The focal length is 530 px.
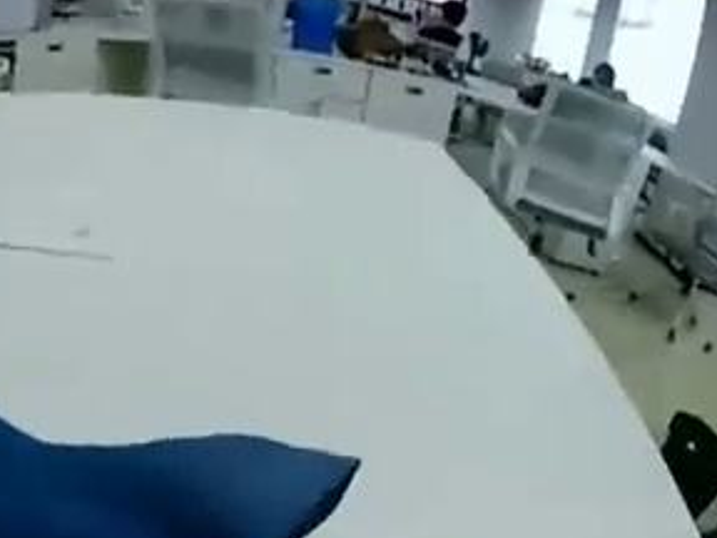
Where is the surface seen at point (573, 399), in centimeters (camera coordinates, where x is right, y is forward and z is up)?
(17.0, 37.5, -9.3)

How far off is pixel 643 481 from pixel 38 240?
51.2cm

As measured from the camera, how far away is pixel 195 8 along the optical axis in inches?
63.16

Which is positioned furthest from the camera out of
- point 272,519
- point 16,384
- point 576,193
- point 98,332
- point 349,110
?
point 349,110

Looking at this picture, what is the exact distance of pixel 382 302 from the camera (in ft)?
1.394

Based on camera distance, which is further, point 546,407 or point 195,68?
point 195,68

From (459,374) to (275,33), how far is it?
1.605m

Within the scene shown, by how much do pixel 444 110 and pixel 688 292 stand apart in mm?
1750

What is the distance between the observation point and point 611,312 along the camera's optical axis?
2.411m

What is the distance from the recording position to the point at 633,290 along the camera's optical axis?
2.771 meters

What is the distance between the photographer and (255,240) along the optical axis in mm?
470

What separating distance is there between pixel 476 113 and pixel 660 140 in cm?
191.2

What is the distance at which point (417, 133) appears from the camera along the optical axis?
7.568 feet

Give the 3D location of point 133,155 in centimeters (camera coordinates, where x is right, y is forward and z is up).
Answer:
(-27.4, 60.6, 14.9)

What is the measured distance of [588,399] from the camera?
37.9 centimetres

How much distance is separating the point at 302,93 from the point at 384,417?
2002mm

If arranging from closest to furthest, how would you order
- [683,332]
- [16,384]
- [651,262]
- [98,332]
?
[16,384]
[98,332]
[683,332]
[651,262]

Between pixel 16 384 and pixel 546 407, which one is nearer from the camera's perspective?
pixel 16 384

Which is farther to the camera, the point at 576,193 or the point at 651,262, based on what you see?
the point at 651,262

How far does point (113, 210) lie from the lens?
1.523 feet

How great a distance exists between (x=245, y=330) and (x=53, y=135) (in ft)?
1.648

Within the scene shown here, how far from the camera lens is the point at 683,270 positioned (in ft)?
8.774

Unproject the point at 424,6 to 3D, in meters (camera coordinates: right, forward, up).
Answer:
(0.746, 4.648, 2.537)
